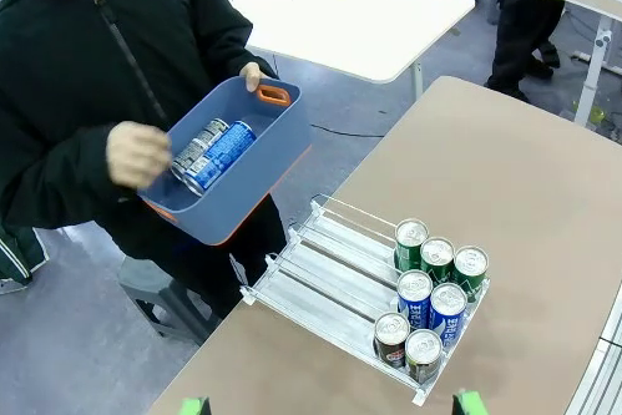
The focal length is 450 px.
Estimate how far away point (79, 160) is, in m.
0.581
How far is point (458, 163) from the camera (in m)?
0.926
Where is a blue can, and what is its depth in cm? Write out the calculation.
Position in the image: (449, 300)
Edges: (430, 314), (464, 316)
Apparent span = √((464 - 430)² + (316 - 314)²) = 34 px
Real span ≈ 4.8 cm
Distance = focal length × real span / apparent span = 450 × 4.8 / 34 = 63.5 cm
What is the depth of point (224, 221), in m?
0.670
